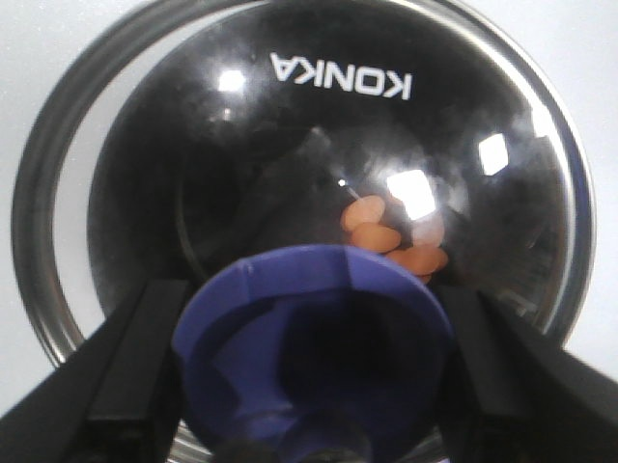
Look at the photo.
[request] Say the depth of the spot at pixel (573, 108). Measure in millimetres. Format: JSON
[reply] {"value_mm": 257}
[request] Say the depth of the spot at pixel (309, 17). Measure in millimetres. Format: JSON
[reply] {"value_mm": 160}
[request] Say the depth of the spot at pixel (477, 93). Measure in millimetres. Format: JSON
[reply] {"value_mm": 163}
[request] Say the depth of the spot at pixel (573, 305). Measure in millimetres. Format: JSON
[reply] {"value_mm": 167}
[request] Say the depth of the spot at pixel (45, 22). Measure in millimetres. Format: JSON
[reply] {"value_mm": 244}
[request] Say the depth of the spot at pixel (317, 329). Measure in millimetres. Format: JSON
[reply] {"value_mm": 91}
